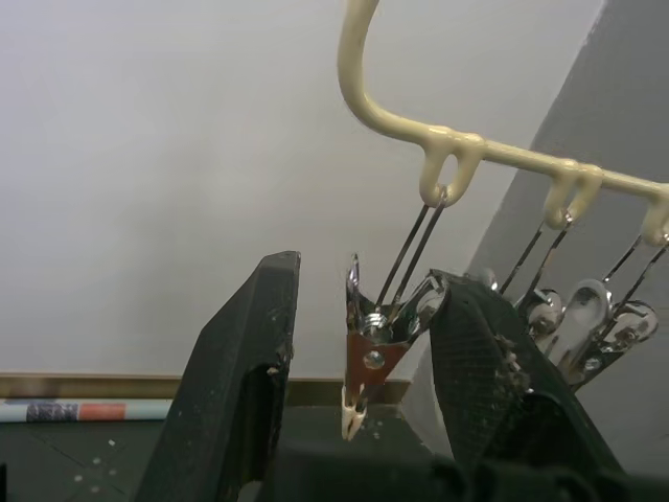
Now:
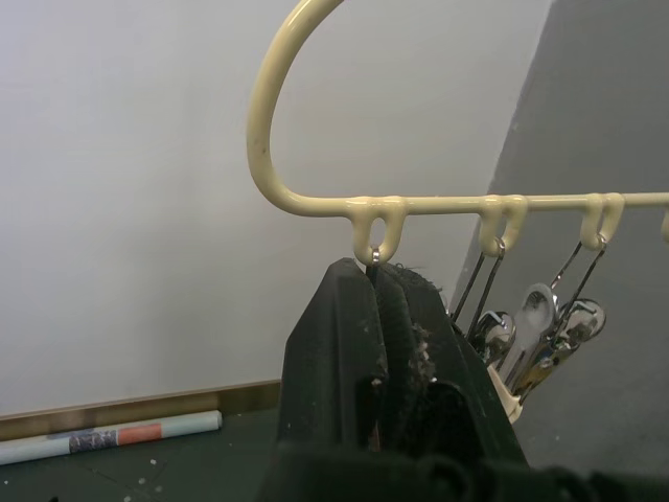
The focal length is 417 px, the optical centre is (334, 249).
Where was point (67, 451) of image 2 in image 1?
[23, 419]
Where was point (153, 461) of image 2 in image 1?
[111, 442]
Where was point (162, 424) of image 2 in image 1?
[127, 405]
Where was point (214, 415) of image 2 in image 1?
hidden
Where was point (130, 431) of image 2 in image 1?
[92, 407]
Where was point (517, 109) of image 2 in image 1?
[531, 143]
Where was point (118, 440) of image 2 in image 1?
[79, 415]
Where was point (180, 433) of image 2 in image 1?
[144, 417]
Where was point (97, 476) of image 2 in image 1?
[51, 449]
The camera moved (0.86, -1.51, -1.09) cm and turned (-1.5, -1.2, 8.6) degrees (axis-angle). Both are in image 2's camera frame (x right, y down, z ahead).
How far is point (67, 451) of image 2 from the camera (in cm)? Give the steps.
Match in image 1: (23, 419)
Lens distortion: small
Without the rotation = (23, 419) rotated by (1.5, 1.2, -8.6) degrees = (67, 447)
Shift in y = 447 - 451 = -4 px, too small to triangulate
Depth by eye ≈ 86.8 cm
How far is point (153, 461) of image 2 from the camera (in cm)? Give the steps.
Match in image 1: (111, 442)
Lens distortion: small
Without the rotation = (111, 442) rotated by (1.5, 1.2, -8.6) degrees = (154, 457)
Shift in y = 457 - 461 = -4 px, too small to triangulate
Depth by eye ≈ 89.2 cm
